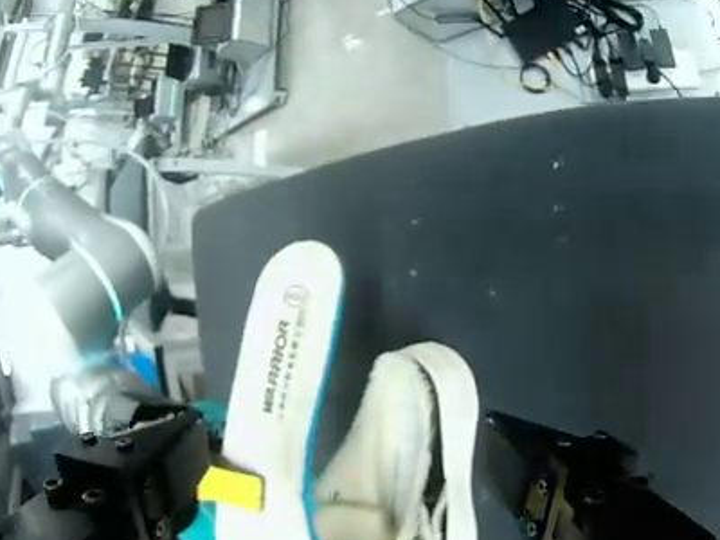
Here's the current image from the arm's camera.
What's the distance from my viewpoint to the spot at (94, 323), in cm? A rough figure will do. 31
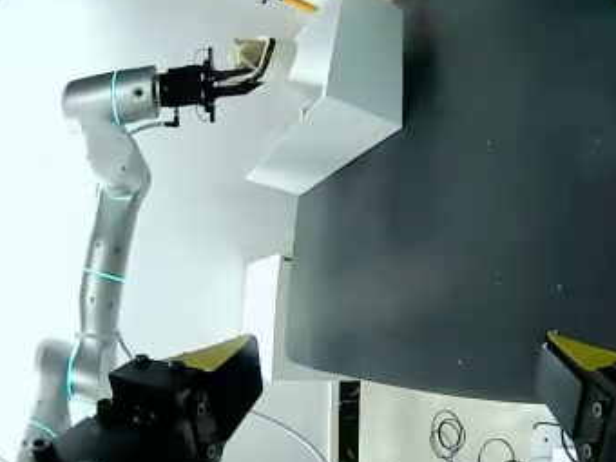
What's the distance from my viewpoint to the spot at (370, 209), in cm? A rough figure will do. 61
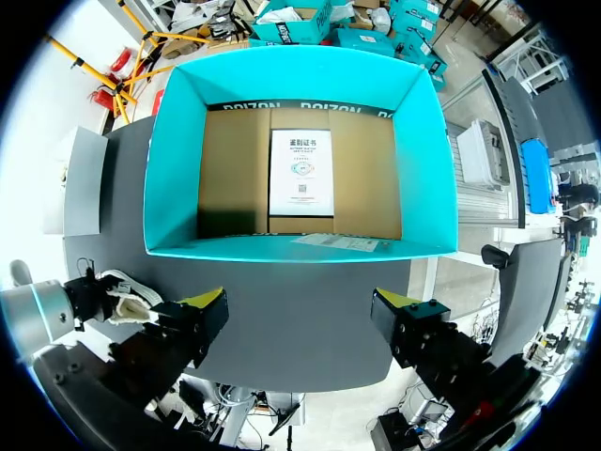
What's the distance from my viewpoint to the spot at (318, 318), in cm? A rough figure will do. 35
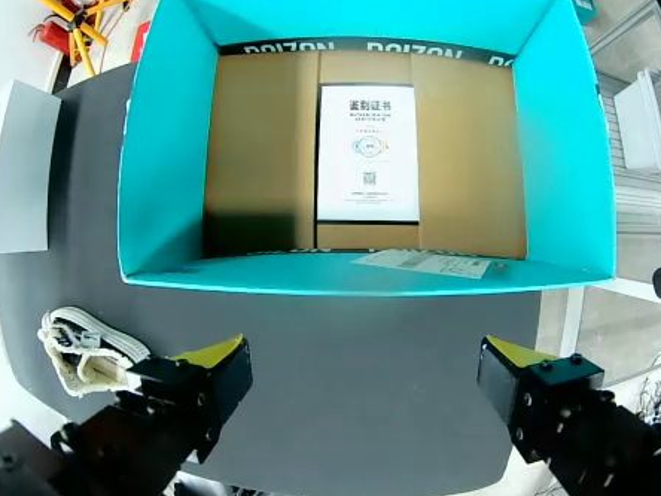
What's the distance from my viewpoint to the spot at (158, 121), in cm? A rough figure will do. 25
